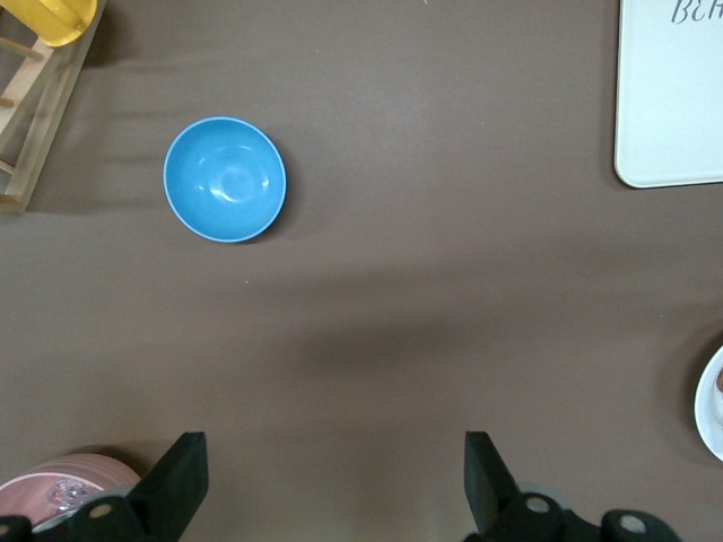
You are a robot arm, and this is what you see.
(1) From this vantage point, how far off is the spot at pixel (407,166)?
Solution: 52 cm
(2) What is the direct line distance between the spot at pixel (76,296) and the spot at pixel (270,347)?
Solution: 26 cm
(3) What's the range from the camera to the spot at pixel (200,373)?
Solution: 58 cm
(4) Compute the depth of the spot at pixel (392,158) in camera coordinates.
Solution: 52 cm
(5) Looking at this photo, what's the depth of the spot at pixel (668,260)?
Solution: 54 cm
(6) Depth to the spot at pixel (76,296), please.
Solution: 56 cm
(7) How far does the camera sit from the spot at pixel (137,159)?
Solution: 52 cm
